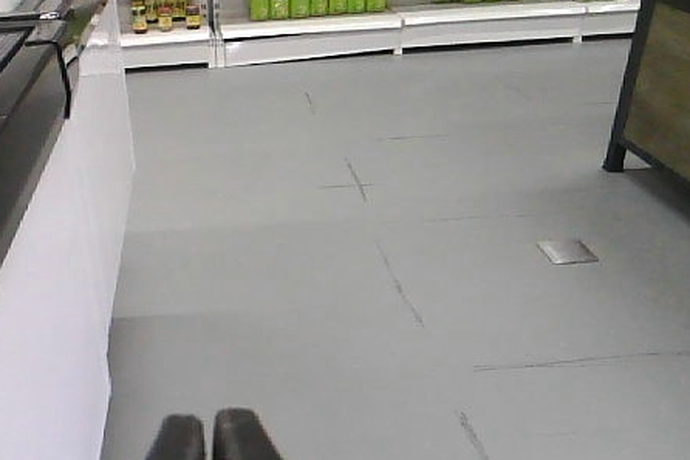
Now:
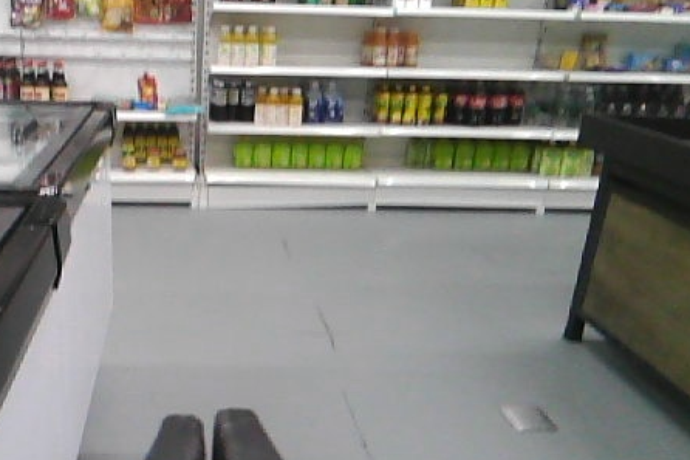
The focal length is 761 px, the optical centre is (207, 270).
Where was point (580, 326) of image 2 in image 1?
[621, 154]
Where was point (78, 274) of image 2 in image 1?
[93, 117]
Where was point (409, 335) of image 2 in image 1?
[441, 177]
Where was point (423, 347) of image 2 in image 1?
[456, 188]
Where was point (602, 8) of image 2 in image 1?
out of view
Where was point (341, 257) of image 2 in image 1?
[367, 106]
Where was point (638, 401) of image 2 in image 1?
[681, 225]
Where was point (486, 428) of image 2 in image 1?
[523, 261]
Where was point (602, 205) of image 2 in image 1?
[645, 20]
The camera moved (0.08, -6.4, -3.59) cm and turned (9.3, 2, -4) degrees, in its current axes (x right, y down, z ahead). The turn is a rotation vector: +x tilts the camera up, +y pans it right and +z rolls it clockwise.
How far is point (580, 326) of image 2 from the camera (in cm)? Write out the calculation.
Same point in image 1: (621, 154)
Lens distortion: small
With the camera's turn undone = (621, 154) rotated by (-9.3, -2, 4) degrees = (587, 307)
Shift in y = 307 - 326 = -19 px
Pixels from centre = 307 - 270 = 37 px
Depth = (focal length · move down - pixels from centre · move ahead) / shift = (761 · (-6.4) - 37 · (-3.59)) / (-19) = (-4870.4 - (-132.83)) / (-19) = -4737.57 / (-19) = 249.3 cm
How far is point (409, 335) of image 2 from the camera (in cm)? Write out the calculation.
Same point in image 1: (441, 177)
Lens distortion: small
With the camera's turn undone = (441, 177) rotated by (-9.3, -2, 4) degrees = (413, 317)
Shift in y = 317 - 335 = -18 px
Pixels from centre = 317 - 270 = 47 px
Depth = (focal length · move down - pixels from centre · move ahead) / shift = (761 · (-6.4) - 47 · (-3.59)) / (-18) = (-4870.4 - (-168.73)) / (-18) = -4701.67 / (-18) = 261.2 cm
